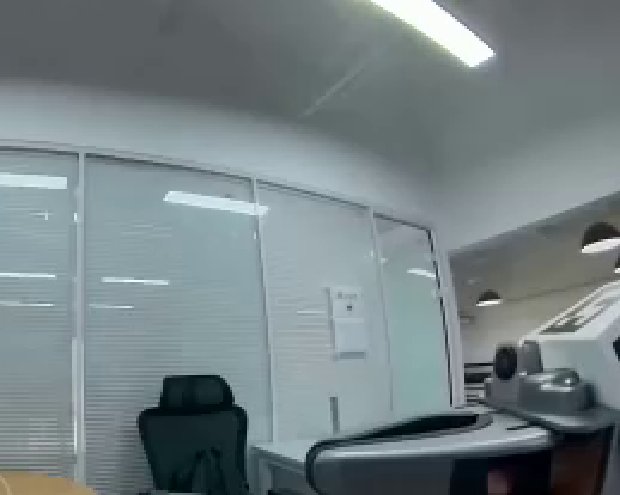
is the point at (130, 51) more distant from the lens than the point at (56, 443)
(Y/N) Y
In terms of distance to the camera, which is greater: the point at (46, 324) or the point at (398, 328)? Answer in a sentence. Of the point at (46, 324) and the point at (398, 328), the one farther from the camera is the point at (398, 328).
Is the distance from the camera to the point at (288, 477) greater than the distance to the point at (61, 405)? (Y/N) Y
distance camera the point at (70, 240)
Answer in a sentence. Along the camera's viewing axis, the point at (70, 240) is 1.47 metres out.
How far from the point at (70, 240) is the point at (288, 477)? Answer in a sentence. As the crow flies, the point at (288, 477) to the point at (70, 240) is 1.65 metres.
